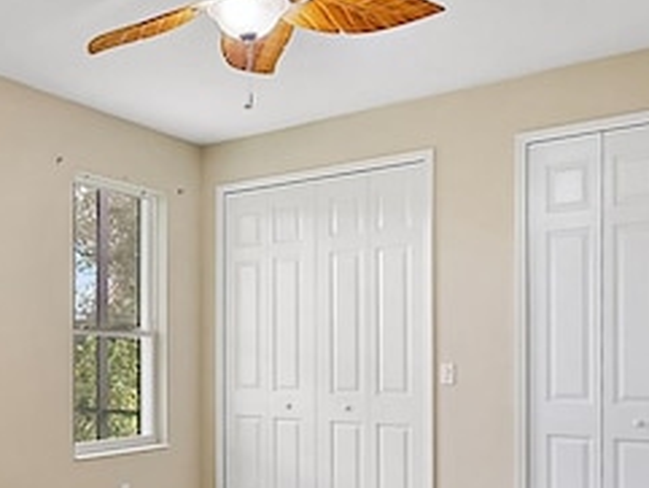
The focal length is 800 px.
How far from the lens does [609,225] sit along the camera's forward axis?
4491 mm

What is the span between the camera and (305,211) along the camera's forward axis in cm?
540

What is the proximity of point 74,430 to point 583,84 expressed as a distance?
10.9 ft

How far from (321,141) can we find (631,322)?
2113mm

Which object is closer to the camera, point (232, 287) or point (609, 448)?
point (609, 448)

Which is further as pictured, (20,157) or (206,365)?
(206,365)

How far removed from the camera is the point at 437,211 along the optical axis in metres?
4.94

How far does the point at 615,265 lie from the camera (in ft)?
14.6

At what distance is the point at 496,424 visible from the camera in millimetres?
4639

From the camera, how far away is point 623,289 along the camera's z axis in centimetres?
442

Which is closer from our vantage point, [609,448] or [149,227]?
[609,448]

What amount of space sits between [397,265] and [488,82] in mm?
1125

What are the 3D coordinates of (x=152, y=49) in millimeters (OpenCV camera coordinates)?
(-864, -944, 3976)

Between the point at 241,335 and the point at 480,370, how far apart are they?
1.67 metres

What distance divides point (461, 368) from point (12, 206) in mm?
2694

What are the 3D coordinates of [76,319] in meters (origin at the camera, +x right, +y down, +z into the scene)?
(-1.52, 0.46, 4.70)

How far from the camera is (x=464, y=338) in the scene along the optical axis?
4786 millimetres

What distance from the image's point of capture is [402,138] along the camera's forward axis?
5.10 metres

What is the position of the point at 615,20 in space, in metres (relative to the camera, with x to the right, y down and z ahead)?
(1.24, -0.97, 4.10)

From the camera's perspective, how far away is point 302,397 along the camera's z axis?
5267 mm

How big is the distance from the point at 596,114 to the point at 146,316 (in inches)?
113
